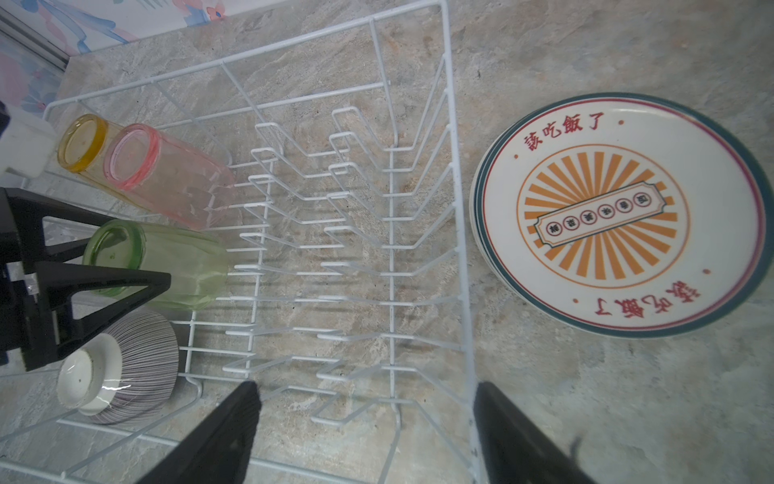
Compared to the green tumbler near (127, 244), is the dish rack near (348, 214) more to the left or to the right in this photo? right
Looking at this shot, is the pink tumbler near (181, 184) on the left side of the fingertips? Yes
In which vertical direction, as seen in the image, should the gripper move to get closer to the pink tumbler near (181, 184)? up
